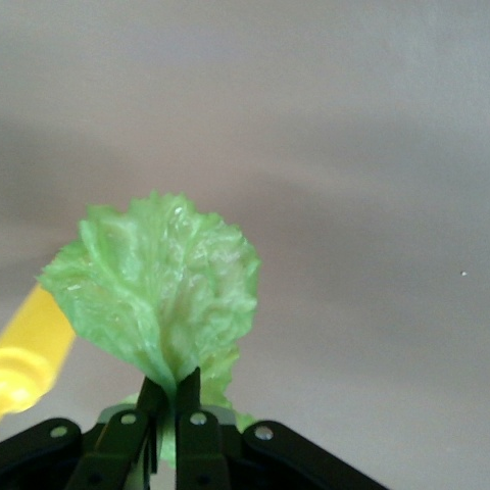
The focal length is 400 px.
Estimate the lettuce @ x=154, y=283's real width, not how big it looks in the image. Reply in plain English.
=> Probably around 3.1 in.
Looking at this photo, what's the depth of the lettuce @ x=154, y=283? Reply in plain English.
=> Somewhere near 5.8 in.
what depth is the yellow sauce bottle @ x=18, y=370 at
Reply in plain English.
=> Roughly 9.6 in.
